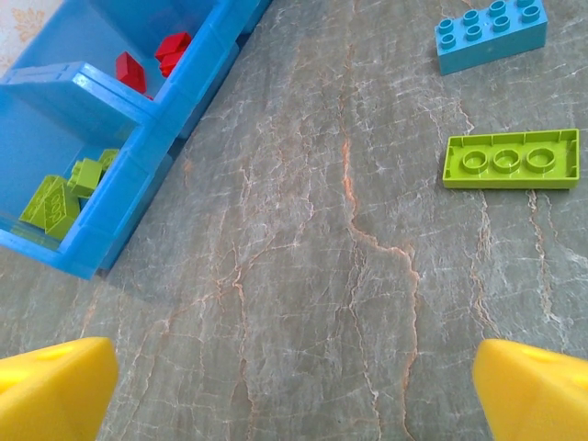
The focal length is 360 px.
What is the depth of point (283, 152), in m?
0.305
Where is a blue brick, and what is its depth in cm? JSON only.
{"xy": [509, 28], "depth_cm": 23.0}
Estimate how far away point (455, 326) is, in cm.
18.6
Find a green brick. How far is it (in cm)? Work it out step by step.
Position in the image: (86, 172)
Edge pixels: (78, 195), (91, 160)
Apparent span = √((91 − 78)² + (195 − 160)²) = 37 px
Physical span ≈ 4.1 cm
Depth = focal length × physical span ÷ apparent span = 360 × 4.1 ÷ 37 = 39.9 cm
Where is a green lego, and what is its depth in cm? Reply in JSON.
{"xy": [529, 160], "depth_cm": 19.9}
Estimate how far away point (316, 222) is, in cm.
25.6
